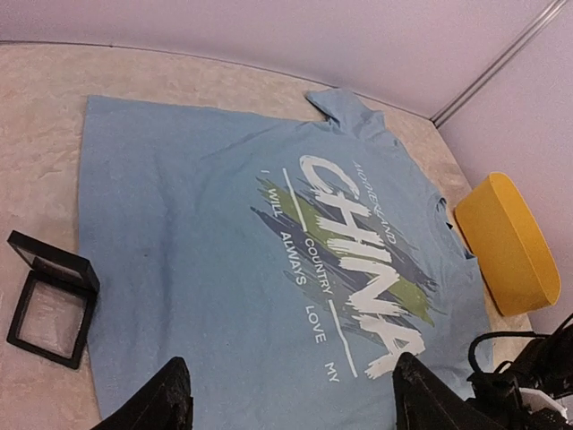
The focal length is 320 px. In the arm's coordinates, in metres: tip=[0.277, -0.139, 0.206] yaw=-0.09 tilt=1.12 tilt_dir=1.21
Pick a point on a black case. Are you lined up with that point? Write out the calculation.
Black case: at (56, 268)
Where the gripper would land if lowered vertically: (184, 388)
Offset right in the picture ~ -0.118 m
Offset up in the picture ~ 0.067 m
Picture right, in the arm's axes = (cos(yaw), sin(yaw)) = (cos(-0.09), sin(-0.09)) = (0.996, -0.090)
Picture up, in the arm's axes = (-sin(yaw), cos(yaw)) = (0.090, 0.996)
Move = offset right * picture right + offset up * picture up = -0.118 * (0.996, -0.090) + 0.067 * (0.090, 0.996) = (-0.111, 0.077) m
New position = tip + move = (0.277, -0.139) + (-0.111, 0.077) = (0.166, -0.062) m
Distance to move = sqrt((-0.111)**2 + 0.077**2) = 0.135 m
Lined up (within 0.02 m)? 0.135 >= 0.02, so no
